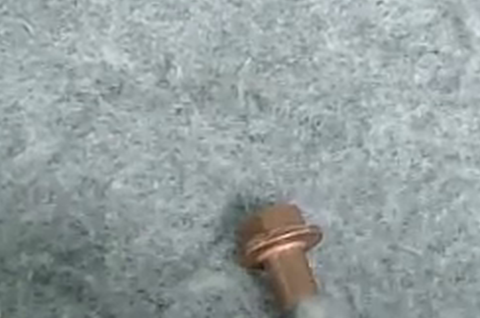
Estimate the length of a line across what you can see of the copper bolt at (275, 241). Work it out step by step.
Actual size ≈ 2.3 cm
Opposite edges: (251, 213), (317, 289)
Size in pixels = √((317 − 251)² + (289 − 213)²) = 101 px
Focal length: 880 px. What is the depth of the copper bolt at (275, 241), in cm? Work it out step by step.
Depth = focal length × actual size / size in pixels = 880 × 2.3 / 101 = 20.0 cm
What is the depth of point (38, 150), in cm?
20.8
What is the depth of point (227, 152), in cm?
21.7
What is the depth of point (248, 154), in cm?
21.8
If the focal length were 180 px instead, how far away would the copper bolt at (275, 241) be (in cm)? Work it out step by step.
Depth = focal length × actual size / size in pixels = 180 × 2.3 / 101 = 4.1 cm
